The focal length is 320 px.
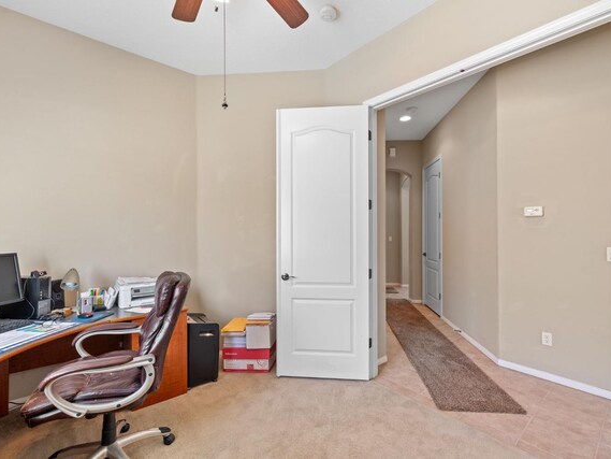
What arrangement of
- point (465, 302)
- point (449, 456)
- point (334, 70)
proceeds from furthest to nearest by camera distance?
point (465, 302) → point (334, 70) → point (449, 456)

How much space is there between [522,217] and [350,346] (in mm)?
1929

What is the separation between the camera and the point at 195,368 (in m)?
2.70

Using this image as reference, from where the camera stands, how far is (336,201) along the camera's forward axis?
276 cm

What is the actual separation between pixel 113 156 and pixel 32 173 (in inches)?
22.9

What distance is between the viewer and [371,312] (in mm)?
2750

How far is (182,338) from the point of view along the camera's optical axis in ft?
8.40

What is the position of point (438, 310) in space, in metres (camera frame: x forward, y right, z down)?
(4.80, 2.01, 1.21)

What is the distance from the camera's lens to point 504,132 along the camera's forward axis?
2983mm

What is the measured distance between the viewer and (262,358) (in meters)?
2.91

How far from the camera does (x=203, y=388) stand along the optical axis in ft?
8.71

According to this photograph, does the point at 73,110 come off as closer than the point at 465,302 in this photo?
Yes

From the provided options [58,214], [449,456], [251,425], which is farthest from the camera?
[58,214]

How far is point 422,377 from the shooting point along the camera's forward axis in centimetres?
279

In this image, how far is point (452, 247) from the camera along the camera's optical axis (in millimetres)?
4229

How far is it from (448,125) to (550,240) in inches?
89.0

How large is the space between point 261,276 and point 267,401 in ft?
4.07

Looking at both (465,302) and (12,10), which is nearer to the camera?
(12,10)

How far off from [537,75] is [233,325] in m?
3.50

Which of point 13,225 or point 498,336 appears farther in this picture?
point 498,336

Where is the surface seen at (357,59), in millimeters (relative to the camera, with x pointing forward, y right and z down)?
(2904, 470, -1533)

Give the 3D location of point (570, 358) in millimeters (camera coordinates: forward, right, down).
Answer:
(2573, 2170, 1053)

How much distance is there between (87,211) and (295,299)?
1.91m
